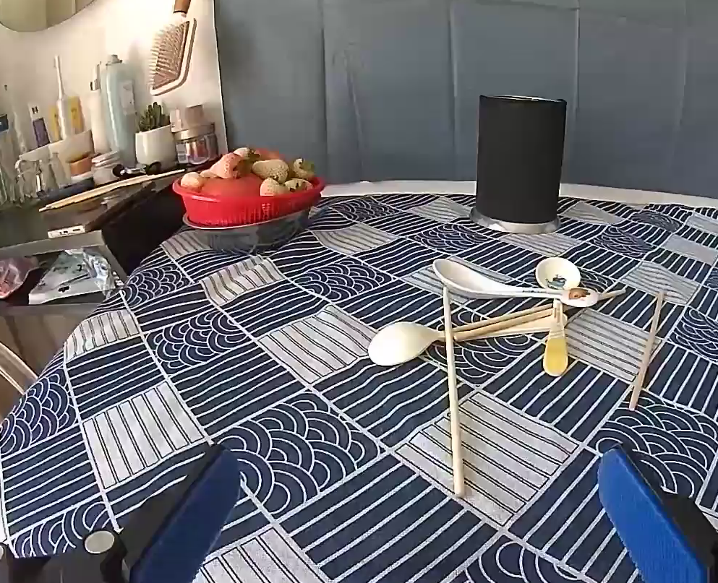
[request] Estimate how far from the lens the yellow-handled spoon at (556, 345) is. In inches, please. Format: JSON
[reply] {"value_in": 11.0}
[request] what's the real distance the blue patterned cloth at (303, 432) to the yellow-handled spoon at (556, 345)
In inches, please. Format: JSON
[reply] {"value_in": 6.9}
[request] The black cylinder holder at (521, 162) and the cluttered shelf at (57, 172): distance? In inches, please. Format: JSON
[reply] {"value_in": 30.2}
[request] What's the distance to the blue patterned cloth at (303, 432) from the camera position? In inches, please. Format: JSON
[reply] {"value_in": 9.6}
[request] How far are the spot at (426, 540) and the spot at (294, 553) from each other? In inches, please. Format: JSON
[reply] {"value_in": 2.4}
[request] distance from camera to the cluttered shelf at (57, 172)? In inches, please. Format: JSON
[reply] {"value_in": 25.9}
[request] Does the spot at (643, 441) lie farther from the camera than the black cylinder holder at (521, 162)? Format: JSON
[reply] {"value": false}
